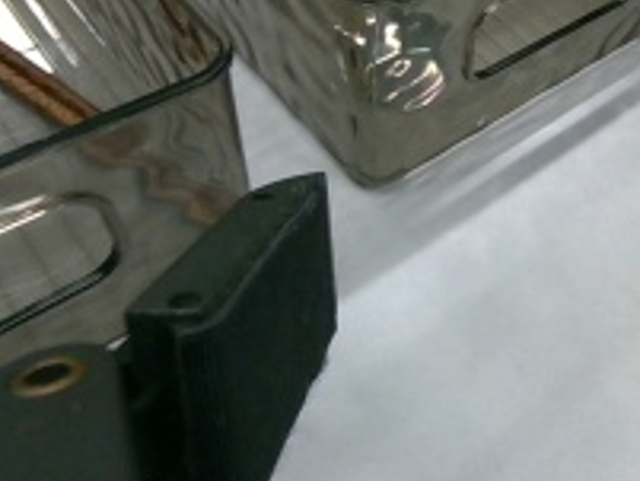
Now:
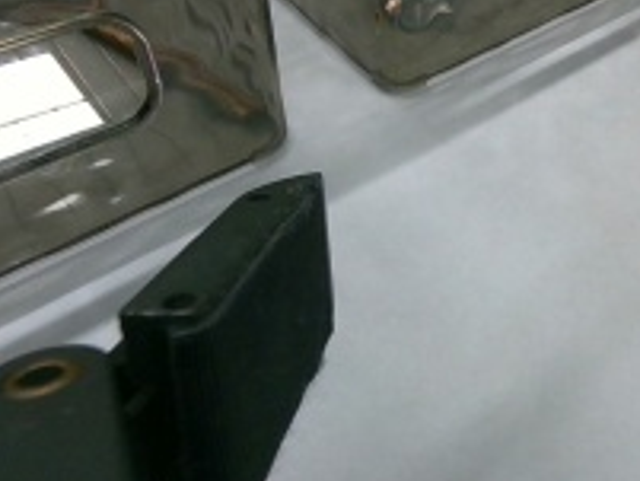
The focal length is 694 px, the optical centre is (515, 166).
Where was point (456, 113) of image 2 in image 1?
[435, 211]
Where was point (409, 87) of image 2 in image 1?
[387, 182]
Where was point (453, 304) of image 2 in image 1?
[432, 443]
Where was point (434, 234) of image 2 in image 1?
[413, 359]
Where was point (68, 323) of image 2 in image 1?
hidden
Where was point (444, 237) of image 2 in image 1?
[422, 363]
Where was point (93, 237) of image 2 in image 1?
hidden
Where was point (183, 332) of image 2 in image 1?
on the gripper
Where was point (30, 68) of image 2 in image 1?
out of view
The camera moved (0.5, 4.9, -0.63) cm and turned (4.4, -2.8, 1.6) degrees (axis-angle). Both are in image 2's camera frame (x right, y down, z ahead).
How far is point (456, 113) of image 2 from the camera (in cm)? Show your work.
In image 1: (435, 211)
Lens distortion: small
Without the rotation = (435, 211) rotated by (-4.4, 2.8, -1.6) degrees = (471, 266)
Disparity in y = 266 - 113 = 153 px
Pixels from centre = 266 - 166 = 100 px
Depth = (focal length * move down - pixels from centre * move ahead) / disparity = (694 * 4.9 - 100 * (-0.63)) / 153 = (3400.6 - (-63)) / 153 = 3463.6 / 153 = 22.6 cm
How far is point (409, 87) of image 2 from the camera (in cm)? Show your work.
In image 1: (387, 182)
Lens distortion: small
Without the rotation = (387, 182) rotated by (-4.4, 2.8, -1.6) degrees = (422, 238)
Disparity in y = 238 - 87 = 151 px
Pixels from centre = 238 - 166 = 72 px
Depth = (focal length * move down - pixels from centre * move ahead) / disparity = (694 * 4.9 - 72 * (-0.63)) / 151 = (3400.6 - (-45.36)) / 151 = 3445.96 / 151 = 22.8 cm
